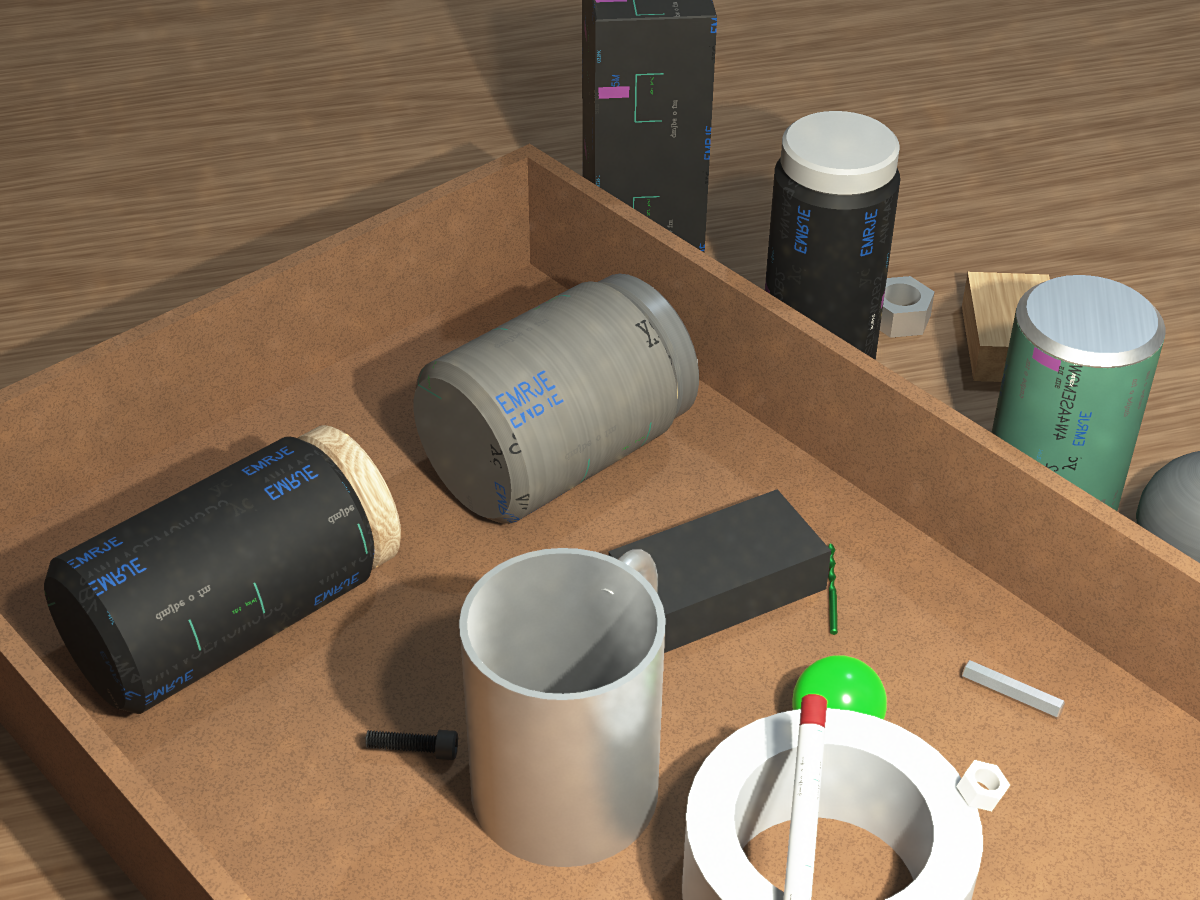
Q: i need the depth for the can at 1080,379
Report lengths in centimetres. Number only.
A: 78.9
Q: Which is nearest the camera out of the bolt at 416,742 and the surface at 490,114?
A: bolt at 416,742
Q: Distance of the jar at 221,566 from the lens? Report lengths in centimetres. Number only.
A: 75.7
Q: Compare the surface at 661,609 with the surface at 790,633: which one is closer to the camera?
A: surface at 661,609
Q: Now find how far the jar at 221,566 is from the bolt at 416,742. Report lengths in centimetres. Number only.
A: 11.1
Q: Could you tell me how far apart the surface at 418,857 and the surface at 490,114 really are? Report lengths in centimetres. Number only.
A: 57.8
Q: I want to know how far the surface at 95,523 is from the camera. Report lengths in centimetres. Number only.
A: 87.1
